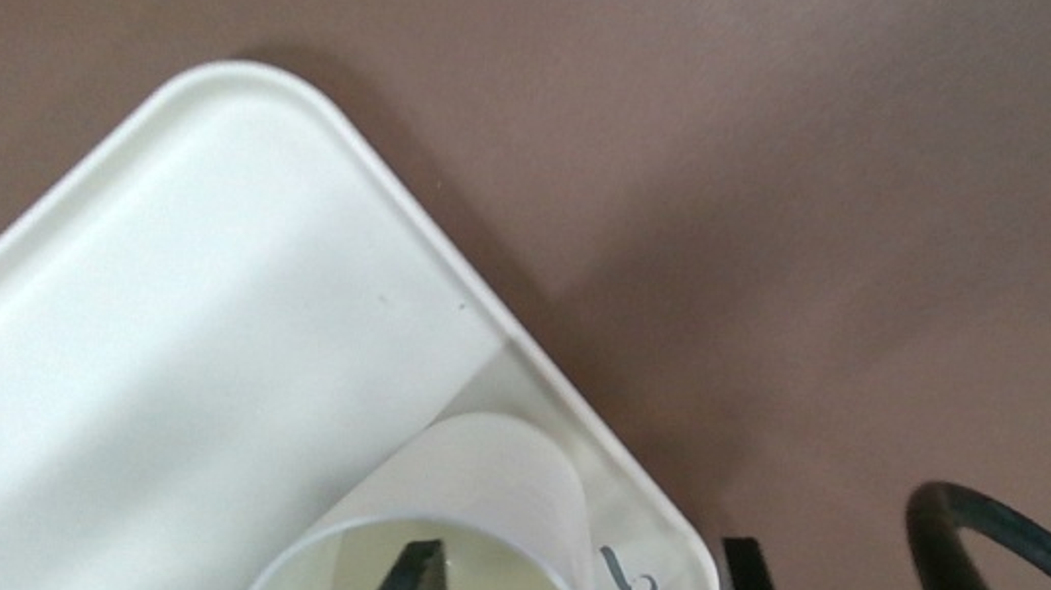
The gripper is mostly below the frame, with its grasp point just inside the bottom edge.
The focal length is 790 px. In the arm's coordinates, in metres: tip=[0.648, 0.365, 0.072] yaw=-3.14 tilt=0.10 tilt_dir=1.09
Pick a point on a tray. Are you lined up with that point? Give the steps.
Tray: pixel (202, 306)
Going straight down, the gripper lands at: (579, 572)
Error right in the image ≈ -0.114 m
Error up in the image ≈ 0.041 m
Image right, in the arm's axes = (cos(yaw), sin(yaw)) = (cos(-3.14), sin(-3.14)) = (-1.000, -0.002)
Image up, in the arm's axes = (-sin(yaw), cos(yaw)) = (0.002, -1.000)
Move = error right * image right + error up * image up = -0.114 * (-1.000, -0.002) + 0.041 * (0.002, -1.000) = (0.114, -0.041) m
Goal = tip + move = (0.648, 0.365) + (0.114, -0.041) = (0.762, 0.324) m
Distance to move = sqrt(0.114^2 + (-0.041)^2) = 0.121 m
Lined up (within 0.02 m)? 0.121 >= 0.02, so no
